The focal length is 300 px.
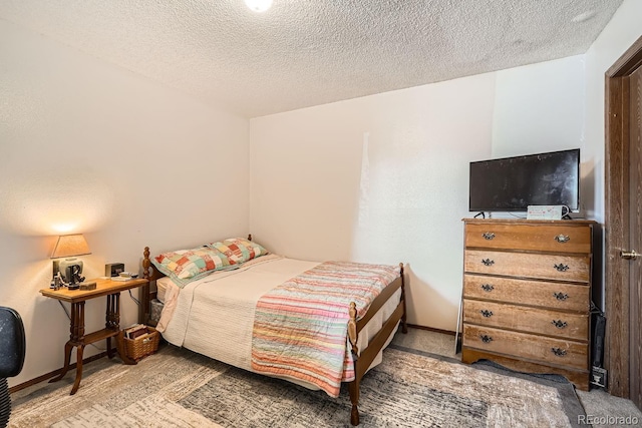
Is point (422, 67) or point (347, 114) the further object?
point (347, 114)

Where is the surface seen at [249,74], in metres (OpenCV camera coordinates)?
(-0.67, -1.31, 2.77)

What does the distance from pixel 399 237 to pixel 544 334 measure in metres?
1.43

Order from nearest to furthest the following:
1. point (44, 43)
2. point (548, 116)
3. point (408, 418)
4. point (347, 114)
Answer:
point (408, 418) < point (44, 43) < point (548, 116) < point (347, 114)

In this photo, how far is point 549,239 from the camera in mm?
2100

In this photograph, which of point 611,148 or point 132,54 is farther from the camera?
point 132,54

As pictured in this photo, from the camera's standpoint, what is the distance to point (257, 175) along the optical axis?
4.05m

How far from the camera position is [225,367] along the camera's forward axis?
2371 millimetres

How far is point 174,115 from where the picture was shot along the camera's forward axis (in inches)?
121

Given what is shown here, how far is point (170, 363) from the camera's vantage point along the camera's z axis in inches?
95.3

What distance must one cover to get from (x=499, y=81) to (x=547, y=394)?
2.54 m

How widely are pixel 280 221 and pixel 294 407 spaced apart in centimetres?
234

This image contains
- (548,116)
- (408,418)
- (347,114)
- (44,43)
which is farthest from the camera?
(347,114)

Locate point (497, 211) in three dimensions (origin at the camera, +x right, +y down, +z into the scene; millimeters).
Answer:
(1529, -17, 2564)

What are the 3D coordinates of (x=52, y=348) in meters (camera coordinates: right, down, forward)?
(-2.02, 1.01, 2.23)

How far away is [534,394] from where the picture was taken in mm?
1979

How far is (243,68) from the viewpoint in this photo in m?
2.66

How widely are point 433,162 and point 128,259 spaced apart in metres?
3.07

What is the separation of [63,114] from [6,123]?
13.8 inches

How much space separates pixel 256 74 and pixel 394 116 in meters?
1.48

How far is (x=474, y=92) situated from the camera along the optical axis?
2.81m

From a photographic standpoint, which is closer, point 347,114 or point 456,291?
point 456,291

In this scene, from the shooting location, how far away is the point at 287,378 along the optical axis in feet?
6.40
